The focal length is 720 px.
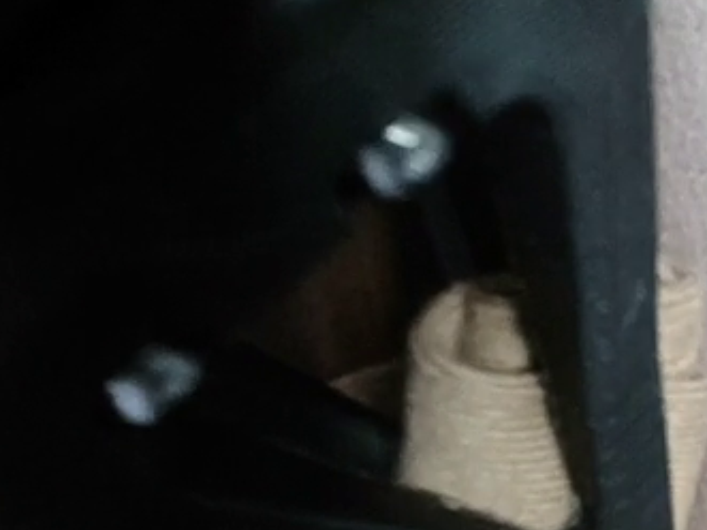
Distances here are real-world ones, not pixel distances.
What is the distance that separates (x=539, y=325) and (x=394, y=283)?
0.046 metres

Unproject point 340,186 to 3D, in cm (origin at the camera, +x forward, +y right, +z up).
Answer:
(4.5, -0.1, 0.5)

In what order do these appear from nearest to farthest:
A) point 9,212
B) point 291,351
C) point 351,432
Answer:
point 9,212, point 351,432, point 291,351

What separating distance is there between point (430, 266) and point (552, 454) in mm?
43

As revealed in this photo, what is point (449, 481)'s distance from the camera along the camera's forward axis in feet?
0.233

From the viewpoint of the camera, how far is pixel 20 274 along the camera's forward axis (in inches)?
1.54

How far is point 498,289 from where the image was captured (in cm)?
7.3

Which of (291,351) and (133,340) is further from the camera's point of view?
(291,351)

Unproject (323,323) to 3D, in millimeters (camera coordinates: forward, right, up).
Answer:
(112, -5, -9)

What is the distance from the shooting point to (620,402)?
0.209 ft

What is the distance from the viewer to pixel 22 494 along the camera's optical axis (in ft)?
0.142

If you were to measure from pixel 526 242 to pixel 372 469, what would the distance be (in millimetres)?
34

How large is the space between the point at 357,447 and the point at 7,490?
0.145 feet

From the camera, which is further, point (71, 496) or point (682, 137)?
point (682, 137)

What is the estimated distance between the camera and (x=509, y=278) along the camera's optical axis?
0.074 meters

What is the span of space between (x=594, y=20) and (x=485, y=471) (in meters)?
0.045

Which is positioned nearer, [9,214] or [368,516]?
[9,214]

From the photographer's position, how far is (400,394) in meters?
0.106

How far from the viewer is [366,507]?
2.37 inches

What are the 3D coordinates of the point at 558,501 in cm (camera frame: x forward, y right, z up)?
(7.0, 2.1, -2.5)

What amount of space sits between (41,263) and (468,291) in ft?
0.152

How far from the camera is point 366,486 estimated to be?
0.063 meters

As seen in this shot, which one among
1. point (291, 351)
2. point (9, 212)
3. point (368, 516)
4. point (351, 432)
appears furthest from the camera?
point (291, 351)
